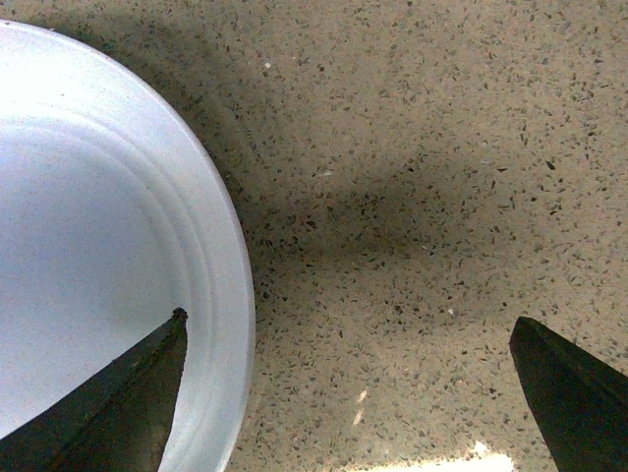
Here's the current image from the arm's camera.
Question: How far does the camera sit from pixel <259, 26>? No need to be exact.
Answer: 17 cm

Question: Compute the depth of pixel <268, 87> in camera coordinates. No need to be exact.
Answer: 17 cm

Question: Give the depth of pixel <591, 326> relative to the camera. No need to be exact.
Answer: 15 cm

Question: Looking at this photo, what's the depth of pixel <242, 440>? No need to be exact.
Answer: 15 cm

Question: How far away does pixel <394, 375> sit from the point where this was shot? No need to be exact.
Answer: 16 cm

